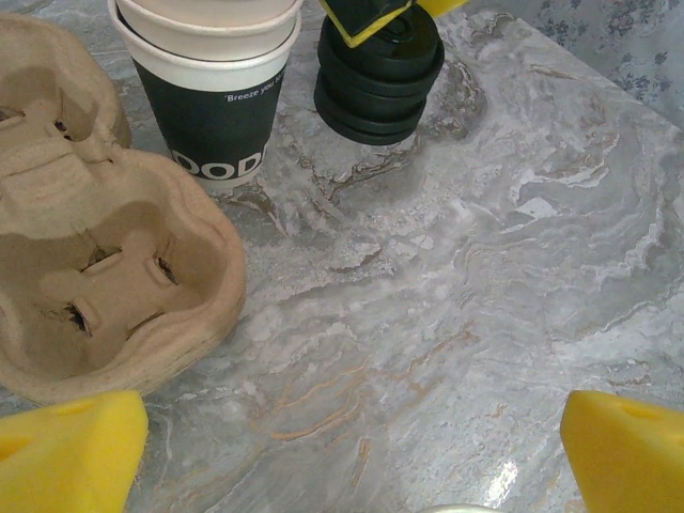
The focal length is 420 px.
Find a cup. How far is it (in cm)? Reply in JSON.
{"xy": [233, 42], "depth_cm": 17.9}
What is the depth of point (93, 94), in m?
0.215
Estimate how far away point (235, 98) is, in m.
0.207
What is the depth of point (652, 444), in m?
0.067
